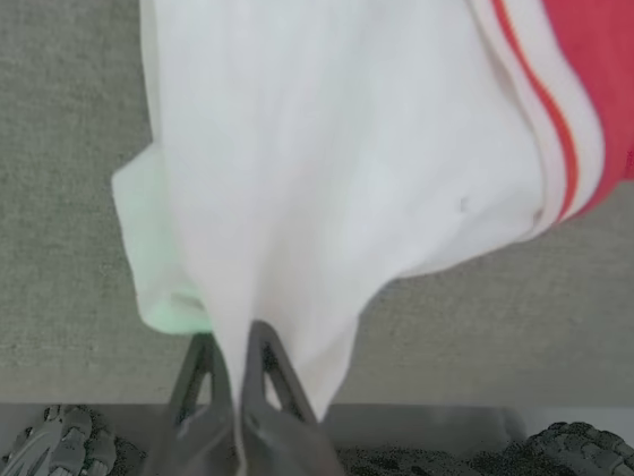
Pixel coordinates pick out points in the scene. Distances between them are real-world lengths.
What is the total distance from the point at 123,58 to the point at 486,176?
86mm

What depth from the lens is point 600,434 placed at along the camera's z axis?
537 mm

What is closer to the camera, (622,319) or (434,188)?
(434,188)

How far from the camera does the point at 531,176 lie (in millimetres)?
140

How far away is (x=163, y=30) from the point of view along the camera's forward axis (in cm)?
10.5

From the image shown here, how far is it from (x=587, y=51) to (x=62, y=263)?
0.13m

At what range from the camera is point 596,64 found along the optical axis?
5.43 inches

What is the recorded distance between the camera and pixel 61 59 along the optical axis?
111 millimetres

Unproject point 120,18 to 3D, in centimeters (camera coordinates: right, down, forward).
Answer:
(-4.1, -4.6, 11.2)

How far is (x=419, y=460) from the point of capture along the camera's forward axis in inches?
19.28

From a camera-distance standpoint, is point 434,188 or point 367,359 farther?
point 367,359

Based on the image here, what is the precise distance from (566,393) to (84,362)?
17.5 centimetres

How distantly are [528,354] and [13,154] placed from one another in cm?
16.6

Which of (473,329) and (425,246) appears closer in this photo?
(425,246)

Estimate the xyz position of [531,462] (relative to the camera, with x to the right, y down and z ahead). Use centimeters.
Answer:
(19.7, 20.9, 53.6)

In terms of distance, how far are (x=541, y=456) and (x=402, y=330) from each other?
1.527ft

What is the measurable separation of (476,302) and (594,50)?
74mm

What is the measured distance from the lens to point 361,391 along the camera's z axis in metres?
0.18

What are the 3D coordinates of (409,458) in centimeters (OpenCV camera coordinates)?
(7.9, 19.2, 49.2)

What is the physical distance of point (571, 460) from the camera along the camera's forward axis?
1.739ft

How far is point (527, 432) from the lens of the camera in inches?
23.01
